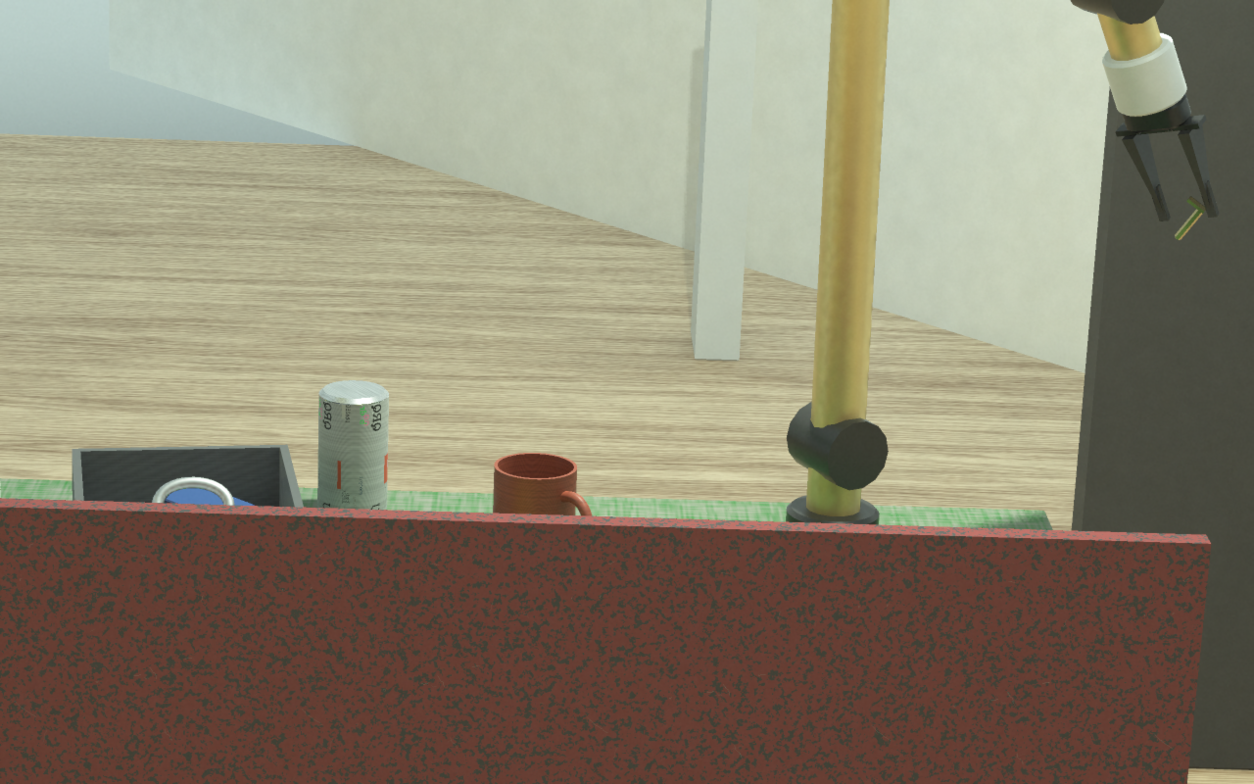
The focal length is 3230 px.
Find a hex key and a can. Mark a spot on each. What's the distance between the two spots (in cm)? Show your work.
Hex key: at (1192, 218), depth ≈ 315.5 cm
Can: at (353, 445), depth ≈ 303.3 cm
Difference across the image ≈ 83.9 cm
Depth difference = 315.5 - 303.3 = 12.2 cm
Straight-line distance = √(difference across the image² + depth difference²) = √(83.9² + 12.2²) = 84.8 cm
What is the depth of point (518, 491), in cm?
289.3
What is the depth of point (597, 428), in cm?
554.0
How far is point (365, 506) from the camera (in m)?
3.055
